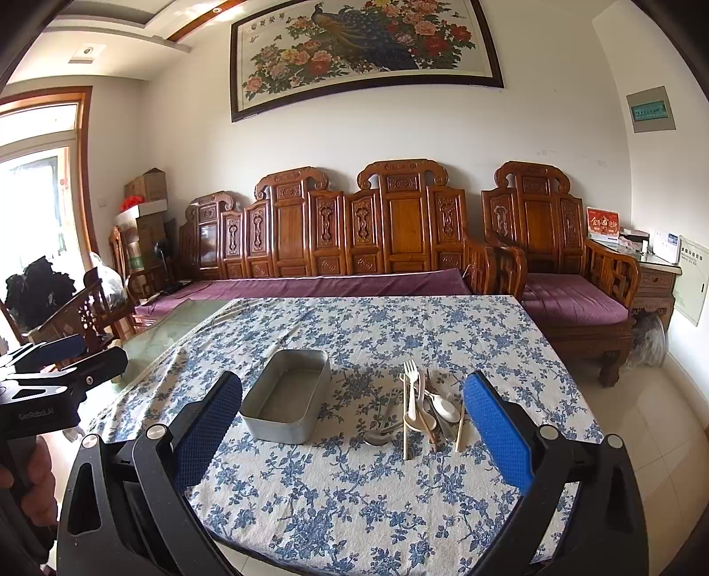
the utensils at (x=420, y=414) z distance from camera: 0.40 m
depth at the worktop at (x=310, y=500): 0.29 m
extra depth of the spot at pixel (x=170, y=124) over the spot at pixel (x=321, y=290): 0.24 m
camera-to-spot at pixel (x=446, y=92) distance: 1.20 m
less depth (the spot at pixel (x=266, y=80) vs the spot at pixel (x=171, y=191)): The spot at pixel (x=266, y=80)
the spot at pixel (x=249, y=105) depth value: 1.44 m
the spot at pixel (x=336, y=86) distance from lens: 1.30 m
